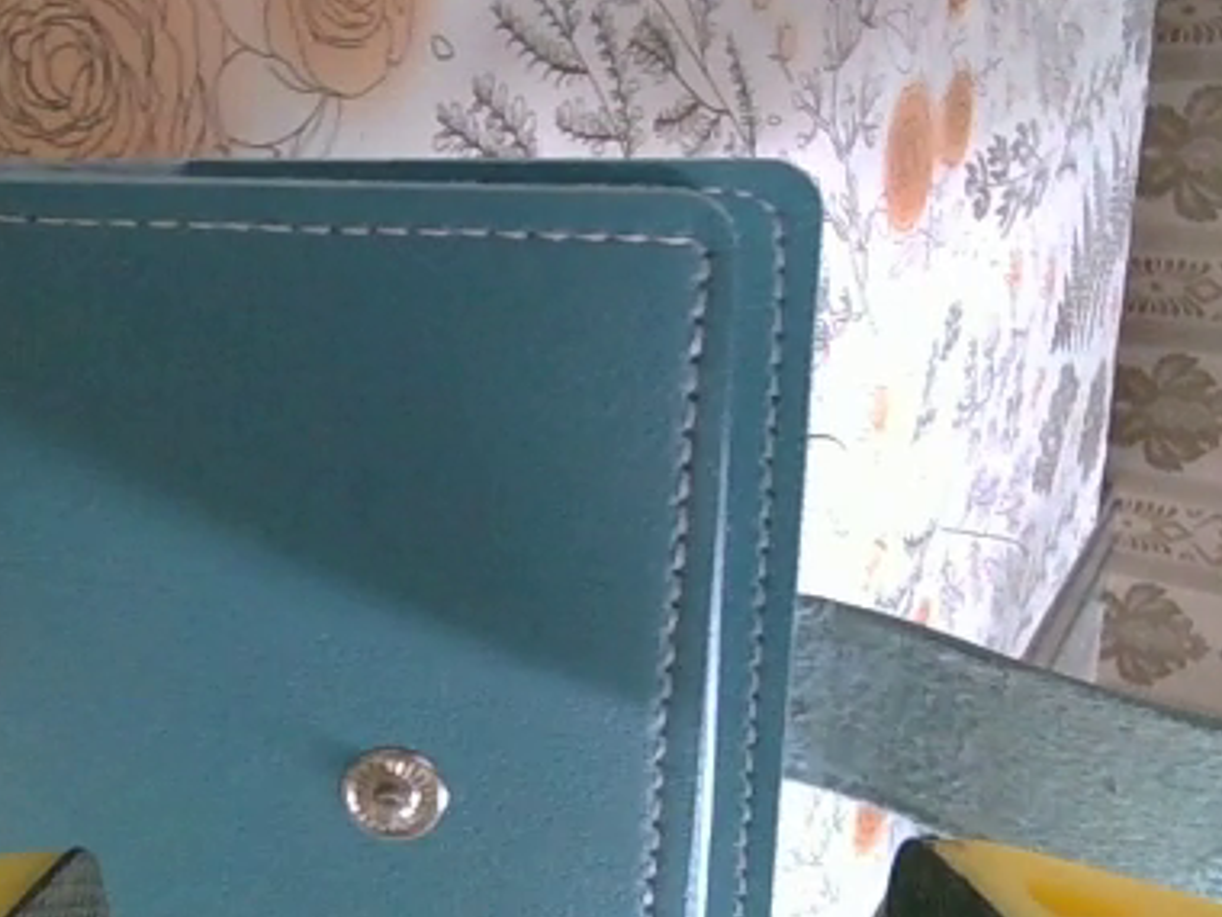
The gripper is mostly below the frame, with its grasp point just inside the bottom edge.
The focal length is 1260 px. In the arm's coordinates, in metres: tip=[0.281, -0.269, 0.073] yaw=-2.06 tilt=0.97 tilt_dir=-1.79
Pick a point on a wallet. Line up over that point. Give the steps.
Wallet: pixel (358, 490)
Spot straight below the gripper: (195, 780)
Offset right in the image ≈ 0.008 m
Offset up in the image ≈ 0.027 m
Image right, in the arm's axes = (cos(yaw), sin(yaw)) = (cos(-2.06), sin(-2.06)) = (-0.470, -0.883)
Image up, in the arm's axes = (-sin(yaw), cos(yaw)) = (0.883, -0.470)
Move = offset right * image right + offset up * image up = 0.008 * (-0.470, -0.883) + 0.027 * (0.883, -0.470) = (0.020, -0.020) m
New position = tip + move = (0.281, -0.269) + (0.020, -0.020) = (0.301, -0.289) m
Length of the move = sqrt(0.020^2 + (-0.020)^2) = 0.028 m
Lined up already (within 0.02 m)? 0.028 >= 0.02, so no
